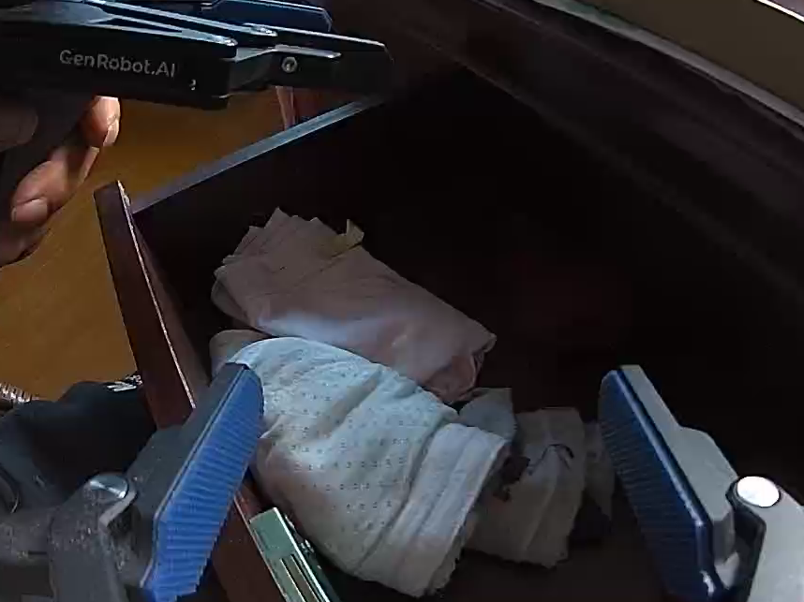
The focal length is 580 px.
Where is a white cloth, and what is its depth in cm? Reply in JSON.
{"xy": [293, 280], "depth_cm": 27.8}
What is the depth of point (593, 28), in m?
0.21
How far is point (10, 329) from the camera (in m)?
1.03
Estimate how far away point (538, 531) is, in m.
0.19
